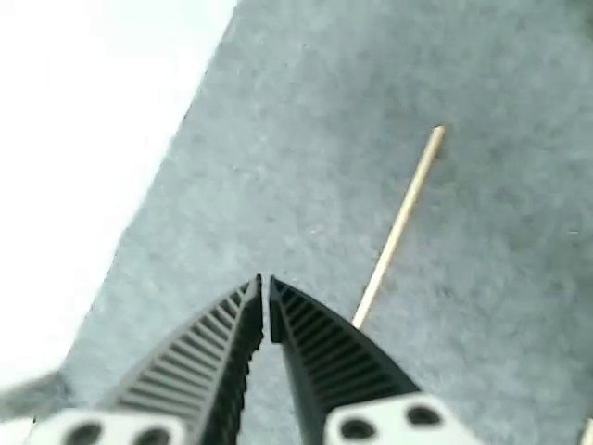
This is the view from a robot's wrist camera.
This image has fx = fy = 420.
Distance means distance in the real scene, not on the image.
Distance (the point at [372, 58], the point at [549, 373]): 22.5cm
est. distance the point at [339, 48] to the point at [417, 249]: 15.5cm
nearest pick (the point at [339, 48], the point at [549, 373]): the point at [549, 373]
camera range to the point at [450, 125]: 26.7cm
the point at [450, 125] ↔ the point at [555, 172] distance: 6.6cm
